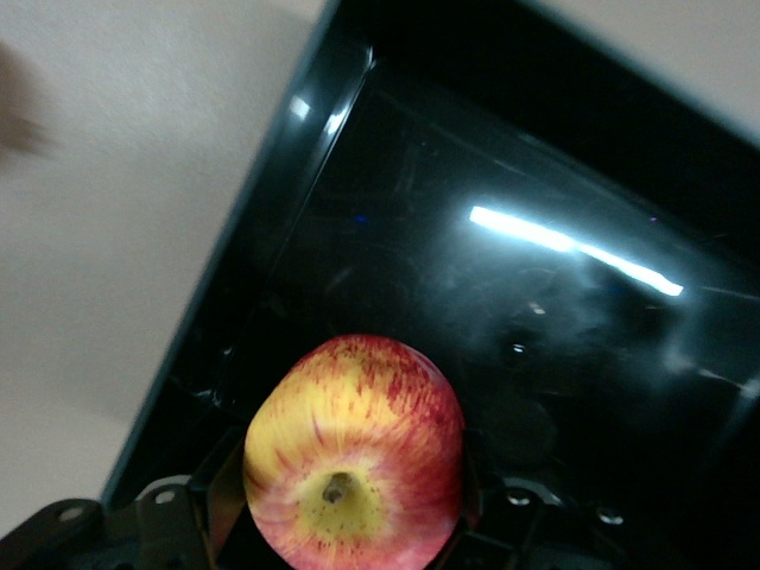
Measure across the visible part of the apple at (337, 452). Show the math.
True size ≈ 6.3 cm
Edge pixels: (245, 452), (462, 452)
Size in the image = 462 - 245 = 217 px
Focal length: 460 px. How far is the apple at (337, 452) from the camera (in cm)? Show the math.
Distance from the camera = focal length · true size / size in the image = 460 · 6.3 / 217 = 13.4 cm
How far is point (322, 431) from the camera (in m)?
0.124
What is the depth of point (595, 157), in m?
0.233
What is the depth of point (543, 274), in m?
0.263
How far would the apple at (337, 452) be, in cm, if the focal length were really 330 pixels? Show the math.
Distance from the camera = focal length · true size / size in the image = 330 · 6.3 / 217 = 9.6 cm
